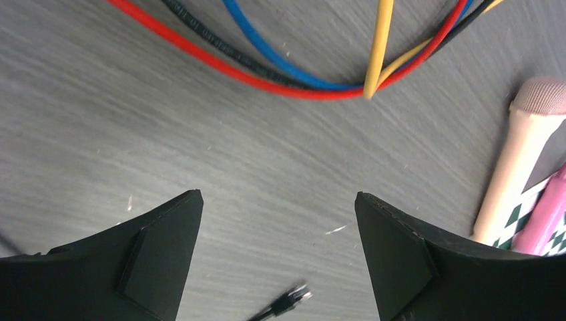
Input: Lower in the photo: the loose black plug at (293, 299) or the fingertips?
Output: the loose black plug at (293, 299)
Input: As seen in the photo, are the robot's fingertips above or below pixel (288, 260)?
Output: above
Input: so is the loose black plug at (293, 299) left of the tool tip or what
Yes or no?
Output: no
